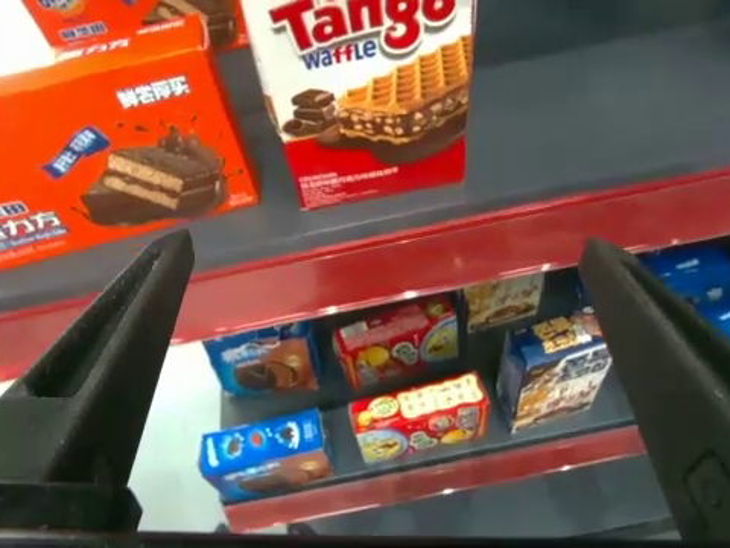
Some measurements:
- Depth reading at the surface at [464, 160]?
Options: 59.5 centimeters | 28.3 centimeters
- 28.3 centimeters
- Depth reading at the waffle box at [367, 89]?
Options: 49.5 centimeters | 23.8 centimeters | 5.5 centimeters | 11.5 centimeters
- 23.8 centimeters
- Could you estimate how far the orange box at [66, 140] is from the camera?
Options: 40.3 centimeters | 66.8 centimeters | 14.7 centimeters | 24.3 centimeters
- 24.3 centimeters
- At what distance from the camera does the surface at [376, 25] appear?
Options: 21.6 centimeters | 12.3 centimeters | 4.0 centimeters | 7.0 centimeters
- 21.6 centimeters
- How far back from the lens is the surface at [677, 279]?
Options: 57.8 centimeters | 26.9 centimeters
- 57.8 centimeters
